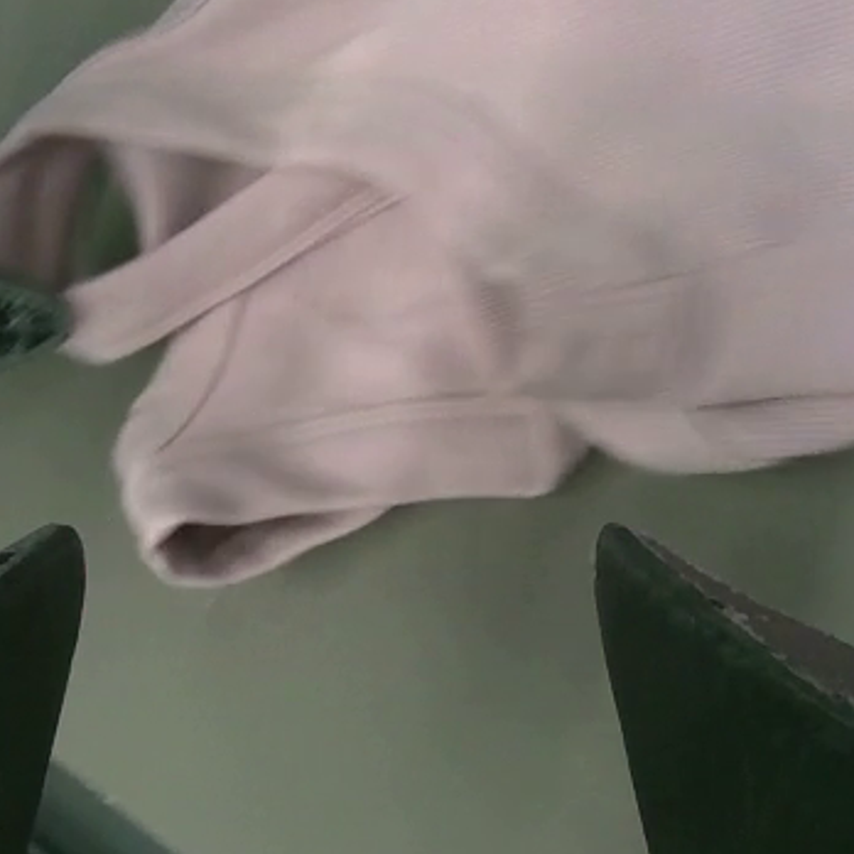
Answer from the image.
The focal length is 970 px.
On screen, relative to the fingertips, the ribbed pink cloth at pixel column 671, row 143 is higher.
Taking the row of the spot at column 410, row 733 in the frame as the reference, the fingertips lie above it.
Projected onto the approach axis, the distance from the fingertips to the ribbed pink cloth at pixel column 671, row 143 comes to 8.5 cm.
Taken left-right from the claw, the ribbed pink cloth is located 6.6 cm right.
